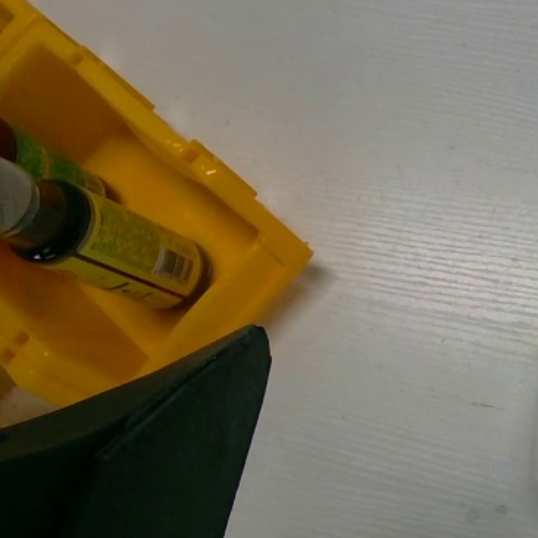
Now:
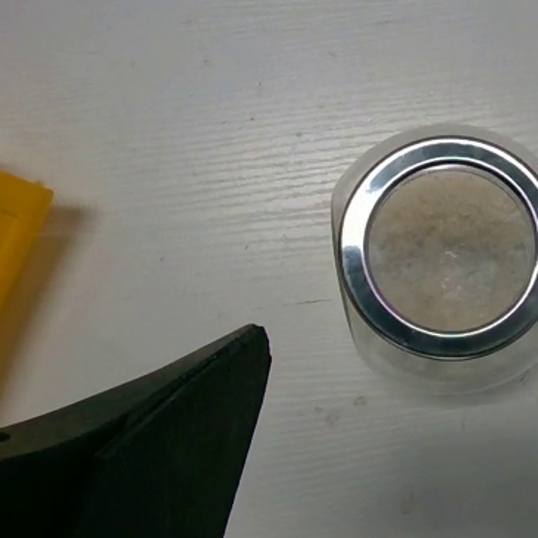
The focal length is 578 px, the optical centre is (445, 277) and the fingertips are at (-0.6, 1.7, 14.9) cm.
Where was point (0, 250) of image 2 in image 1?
[264, 288]
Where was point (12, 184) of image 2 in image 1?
[290, 239]
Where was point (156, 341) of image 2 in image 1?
[343, 397]
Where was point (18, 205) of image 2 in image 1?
[287, 256]
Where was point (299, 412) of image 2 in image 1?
[445, 500]
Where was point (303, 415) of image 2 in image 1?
[448, 504]
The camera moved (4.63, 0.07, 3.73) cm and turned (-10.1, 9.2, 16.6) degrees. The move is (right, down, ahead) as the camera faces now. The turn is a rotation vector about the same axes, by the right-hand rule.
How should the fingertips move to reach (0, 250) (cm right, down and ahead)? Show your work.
Match in image 1: (264, 288)
Lens distortion: small
With the camera's turn undone = (264, 288) rotated by (10.1, -9.2, -16.6) degrees = (152, 253)
Disparity in x = 152 − 0 = 152 px
Pixels from centre = 152 − 445 = -293 px
Depth = (focal length × move right − pixels from centre × move ahead) ÷ disparity = (578 × 4.63 − (-293) × 3.73) ÷ 152 = (2676.14 − (-1092.89)) ÷ 152 = 3769.03 ÷ 152 = 24.8 cm
Right of the camera ≈ -19.4 cm
Down from the camera ≈ -1.2 cm
From the fingertips = (right, down, depth) − fingertips = (-19.4, -1.2, 24.8) − (-0.6, 1.7, 14.9) = (-18.8, -2.9, 9.9) cm
If I closed now, would that point be between the fingertips? no
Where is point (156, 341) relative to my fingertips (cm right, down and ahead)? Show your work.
Match in image 1: (343, 397)
Lens distortion: small
With the camera's turn undone = (343, 397) rotated by (10.1, -9.2, -16.6) degrees = (274, 335)
Disparity in x = 274 − 156 = 118 px
Pixels from centre = 274 − 445 = -171 px
Depth = (focal length × move right − pixels from centre × move ahead) ÷ disparity = (578 × 4.63 − (-171) × 3.73) ÷ 118 = (2676.14 − (-637.83)) ÷ 118 = 3313.97 ÷ 118 = 28.1 cm
Right of the camera ≈ -14.2 cm
Down from the camera ≈ 3.1 cm
From the fingertips = (right, down, depth) − fingertips = (-14.2, 3.1, 28.1) − (-0.6, 1.7, 14.9) = (-13.6, 1.4, 13.2) cm
If I closed now, would that point be between the fingertips? no
